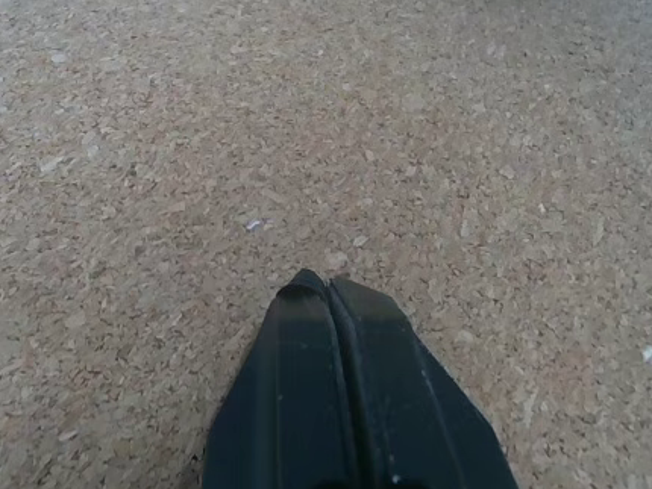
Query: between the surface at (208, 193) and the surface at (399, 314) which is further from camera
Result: surface at (208, 193)
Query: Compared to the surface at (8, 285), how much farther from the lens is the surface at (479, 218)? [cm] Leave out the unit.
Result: 2.6
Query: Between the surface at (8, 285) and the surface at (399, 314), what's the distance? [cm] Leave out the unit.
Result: 6.8
